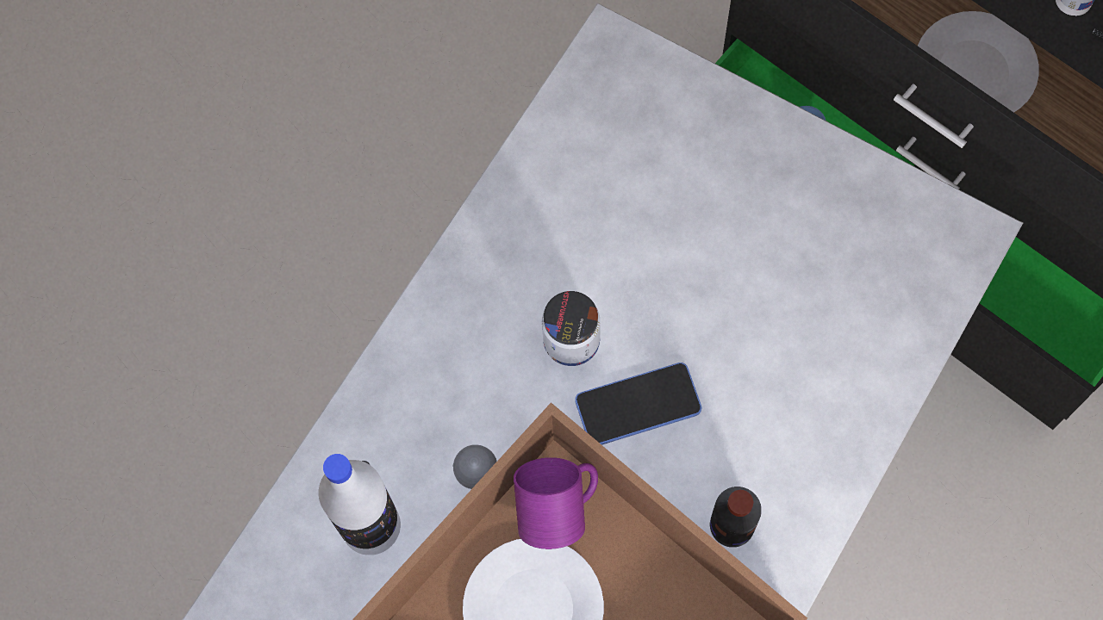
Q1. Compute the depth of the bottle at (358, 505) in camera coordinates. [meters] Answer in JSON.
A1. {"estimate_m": 1.90}

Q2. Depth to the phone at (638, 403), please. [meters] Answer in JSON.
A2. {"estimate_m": 2.15}

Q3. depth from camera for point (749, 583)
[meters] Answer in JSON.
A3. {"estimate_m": 1.96}

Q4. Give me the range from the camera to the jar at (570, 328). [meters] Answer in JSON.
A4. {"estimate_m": 2.09}

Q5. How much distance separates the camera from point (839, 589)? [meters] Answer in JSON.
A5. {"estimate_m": 2.84}

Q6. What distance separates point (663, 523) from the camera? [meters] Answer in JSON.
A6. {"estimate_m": 2.05}

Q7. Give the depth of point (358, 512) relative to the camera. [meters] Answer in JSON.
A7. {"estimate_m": 1.91}

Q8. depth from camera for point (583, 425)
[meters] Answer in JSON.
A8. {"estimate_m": 2.14}

